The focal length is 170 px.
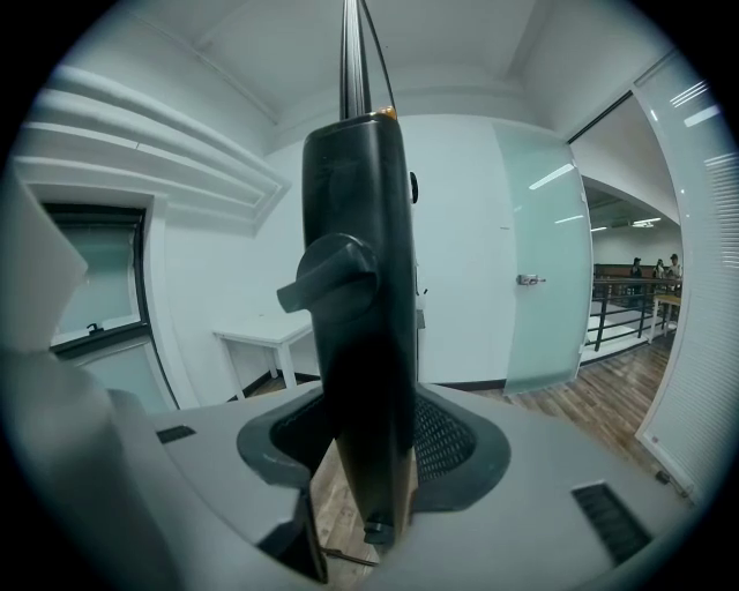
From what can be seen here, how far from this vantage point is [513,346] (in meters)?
1.21

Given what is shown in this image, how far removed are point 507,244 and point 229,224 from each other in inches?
97.00

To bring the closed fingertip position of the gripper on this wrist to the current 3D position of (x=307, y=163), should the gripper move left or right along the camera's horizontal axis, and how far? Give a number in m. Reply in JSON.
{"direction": "left", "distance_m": 0.022}

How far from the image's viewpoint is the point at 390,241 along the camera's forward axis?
0.07m

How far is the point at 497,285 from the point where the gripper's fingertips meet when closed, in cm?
148.8

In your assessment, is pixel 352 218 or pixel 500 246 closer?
pixel 352 218

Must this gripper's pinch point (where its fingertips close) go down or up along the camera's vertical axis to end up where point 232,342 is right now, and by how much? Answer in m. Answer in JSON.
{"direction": "down", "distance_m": 0.393}

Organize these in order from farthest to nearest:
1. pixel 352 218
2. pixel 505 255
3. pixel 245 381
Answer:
pixel 245 381 → pixel 505 255 → pixel 352 218

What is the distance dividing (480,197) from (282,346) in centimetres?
179.9

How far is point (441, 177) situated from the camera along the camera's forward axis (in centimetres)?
118.3

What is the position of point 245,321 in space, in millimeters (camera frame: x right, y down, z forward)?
(-1193, 249, 1437)

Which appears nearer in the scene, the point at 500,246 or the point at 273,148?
the point at 500,246

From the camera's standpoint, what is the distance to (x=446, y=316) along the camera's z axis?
4.387ft

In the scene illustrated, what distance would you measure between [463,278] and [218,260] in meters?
2.11

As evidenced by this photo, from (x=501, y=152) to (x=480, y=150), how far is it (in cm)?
19.2

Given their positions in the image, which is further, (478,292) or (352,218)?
(478,292)

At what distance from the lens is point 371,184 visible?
0.06 meters

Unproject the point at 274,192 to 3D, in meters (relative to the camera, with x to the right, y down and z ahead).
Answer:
(-1.022, -1.090, 1.544)

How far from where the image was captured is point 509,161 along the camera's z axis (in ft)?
3.31

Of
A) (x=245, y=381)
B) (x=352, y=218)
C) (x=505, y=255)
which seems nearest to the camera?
(x=352, y=218)

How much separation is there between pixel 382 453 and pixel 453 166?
1689 millimetres

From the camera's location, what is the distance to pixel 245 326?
128.1cm

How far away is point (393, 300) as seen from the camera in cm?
6.8

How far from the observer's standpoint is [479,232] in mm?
1179

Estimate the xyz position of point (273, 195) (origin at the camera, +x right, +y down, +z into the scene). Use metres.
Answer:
(-1.035, -1.054, 1.553)

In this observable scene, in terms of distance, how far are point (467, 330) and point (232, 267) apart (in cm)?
220.2

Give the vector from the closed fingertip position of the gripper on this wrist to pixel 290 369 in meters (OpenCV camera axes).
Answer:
(-0.537, 0.452, 0.956)
